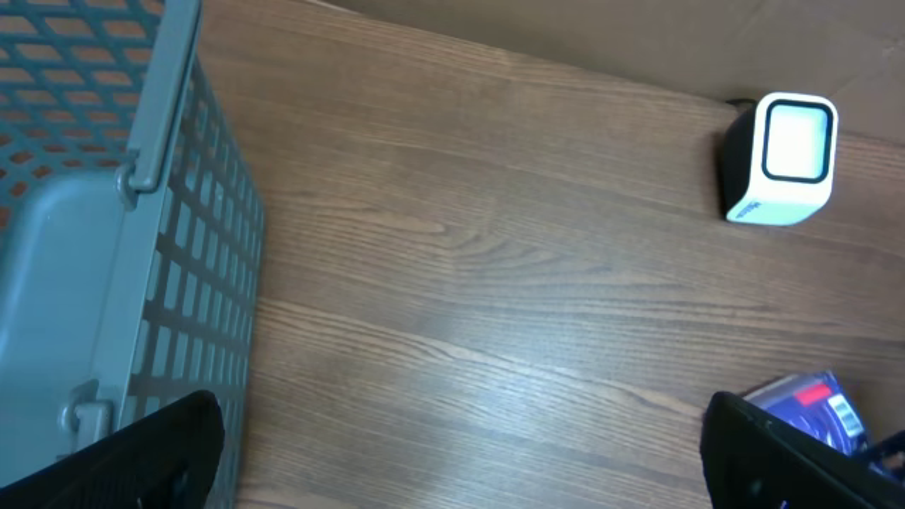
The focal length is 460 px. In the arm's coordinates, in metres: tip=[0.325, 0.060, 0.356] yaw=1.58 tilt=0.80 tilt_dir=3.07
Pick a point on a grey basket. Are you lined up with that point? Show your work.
Grey basket: pixel (133, 211)
Going straight down, the gripper lands at: (419, 416)
Gap right in the picture ≈ -0.139 m
Gap up in the picture ≈ 0.086 m
Picture right, in the arm's axes = (cos(yaw), sin(yaw)) = (cos(1.58), sin(1.58)) = (-0.009, 1.000)
Picture up, in the arm's axes = (-sin(yaw), cos(yaw)) = (-1.000, -0.009)
Move = gap right · picture right + gap up · picture up = -0.139 · (-0.009, 1.000) + 0.086 · (-1.000, -0.009) = (-0.085, -0.140) m
Goal = tip + move = (0.325, 0.060) + (-0.085, -0.140) = (0.240, -0.080) m
Length of the move = √((-0.085)² + (-0.140)²) = 0.164 m
Lined up (within 0.02 m)? 0.164 ≥ 0.02, so no
